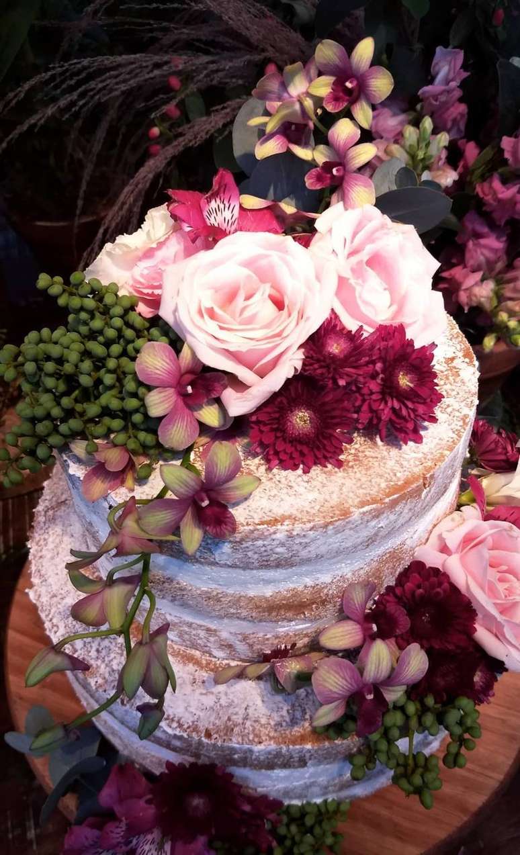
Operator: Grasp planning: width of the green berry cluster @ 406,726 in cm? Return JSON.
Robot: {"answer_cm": 7.9}
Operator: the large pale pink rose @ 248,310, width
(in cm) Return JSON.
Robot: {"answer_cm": 7.6}
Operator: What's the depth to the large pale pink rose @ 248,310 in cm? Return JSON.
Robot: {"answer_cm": 38.8}
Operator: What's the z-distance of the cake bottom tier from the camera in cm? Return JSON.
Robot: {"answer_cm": 47.0}
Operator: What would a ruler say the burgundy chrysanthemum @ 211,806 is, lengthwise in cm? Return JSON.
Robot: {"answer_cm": 6.4}
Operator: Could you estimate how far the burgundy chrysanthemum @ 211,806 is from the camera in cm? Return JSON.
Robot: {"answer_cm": 45.6}
